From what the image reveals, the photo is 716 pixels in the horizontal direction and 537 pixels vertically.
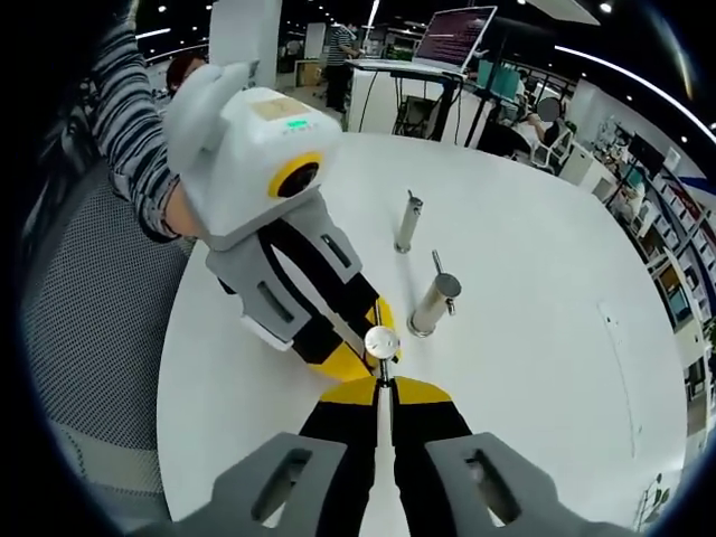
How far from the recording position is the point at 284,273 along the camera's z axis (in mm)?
127

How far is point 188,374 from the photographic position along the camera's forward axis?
0.464 ft

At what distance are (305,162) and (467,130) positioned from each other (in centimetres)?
205.6

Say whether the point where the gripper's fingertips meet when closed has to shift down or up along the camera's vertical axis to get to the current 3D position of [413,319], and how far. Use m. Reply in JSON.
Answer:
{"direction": "up", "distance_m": 0.023}

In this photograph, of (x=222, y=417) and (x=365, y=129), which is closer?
(x=222, y=417)

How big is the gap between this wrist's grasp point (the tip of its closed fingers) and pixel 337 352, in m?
0.03

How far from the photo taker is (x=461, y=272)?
24.4 centimetres

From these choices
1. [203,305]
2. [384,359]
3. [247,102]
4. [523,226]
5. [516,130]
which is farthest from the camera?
[516,130]

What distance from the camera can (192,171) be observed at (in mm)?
74

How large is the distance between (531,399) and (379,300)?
0.18m

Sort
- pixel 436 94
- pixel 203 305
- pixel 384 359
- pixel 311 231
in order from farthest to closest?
pixel 436 94 → pixel 203 305 → pixel 311 231 → pixel 384 359

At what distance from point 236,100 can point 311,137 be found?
0.04 meters

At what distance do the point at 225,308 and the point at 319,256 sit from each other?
0.12 meters

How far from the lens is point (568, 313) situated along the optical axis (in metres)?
0.23

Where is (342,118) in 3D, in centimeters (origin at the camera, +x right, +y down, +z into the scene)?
(-35.9, -190.4, 243.1)

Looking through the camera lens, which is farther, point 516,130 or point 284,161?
point 516,130

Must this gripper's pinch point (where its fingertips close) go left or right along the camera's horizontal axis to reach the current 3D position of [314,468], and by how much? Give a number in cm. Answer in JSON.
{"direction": "left", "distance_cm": 1.8}

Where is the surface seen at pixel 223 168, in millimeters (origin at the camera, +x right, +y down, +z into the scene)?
(-53, -37, 66)

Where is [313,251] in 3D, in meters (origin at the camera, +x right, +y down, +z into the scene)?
(-0.036, -0.014, 0.143)

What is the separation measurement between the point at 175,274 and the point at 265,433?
0.21m

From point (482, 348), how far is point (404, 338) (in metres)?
0.08

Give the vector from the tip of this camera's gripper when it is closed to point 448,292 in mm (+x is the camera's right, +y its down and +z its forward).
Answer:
(45, -49, 21)

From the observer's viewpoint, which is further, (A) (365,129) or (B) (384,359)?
(A) (365,129)

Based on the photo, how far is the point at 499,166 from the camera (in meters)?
0.46

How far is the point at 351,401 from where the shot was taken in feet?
0.28

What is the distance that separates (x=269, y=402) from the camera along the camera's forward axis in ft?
0.48

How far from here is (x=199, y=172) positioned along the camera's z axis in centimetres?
7.4
